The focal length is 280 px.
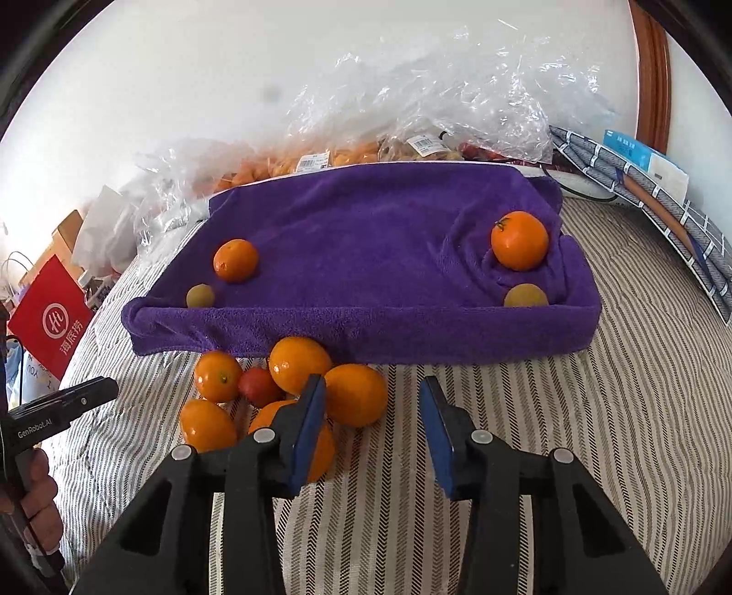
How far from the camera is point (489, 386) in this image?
139mm

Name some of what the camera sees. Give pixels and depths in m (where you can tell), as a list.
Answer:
- striped quilt [525, 402]: 0.129 m
- red bag [46, 320]
- small yellow-green fruit [199, 295]: 0.196 m
- orange [518, 240]: 0.163 m
- box [639, 179]
- purple towel-covered tray [366, 238]: 0.235 m

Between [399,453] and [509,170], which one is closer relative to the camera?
[399,453]

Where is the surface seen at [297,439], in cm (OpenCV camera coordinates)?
(-2.2, 3.8, 7.7)

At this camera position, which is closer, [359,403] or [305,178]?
[359,403]

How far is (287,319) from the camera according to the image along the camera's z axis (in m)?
0.15

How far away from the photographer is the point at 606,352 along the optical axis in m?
0.13

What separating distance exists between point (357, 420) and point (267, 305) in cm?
11.7

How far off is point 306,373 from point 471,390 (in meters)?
0.09

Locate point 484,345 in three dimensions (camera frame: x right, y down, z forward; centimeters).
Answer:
(5.8, 1.8, 13.5)

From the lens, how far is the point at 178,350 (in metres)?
0.19

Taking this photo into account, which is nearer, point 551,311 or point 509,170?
point 551,311

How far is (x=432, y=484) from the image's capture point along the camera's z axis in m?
0.11

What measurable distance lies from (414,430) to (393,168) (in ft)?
0.82

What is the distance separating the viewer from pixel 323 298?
0.20m

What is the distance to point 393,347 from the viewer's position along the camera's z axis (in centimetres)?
14.5

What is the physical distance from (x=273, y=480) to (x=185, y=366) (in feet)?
0.54

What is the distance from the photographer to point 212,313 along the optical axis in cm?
15.6
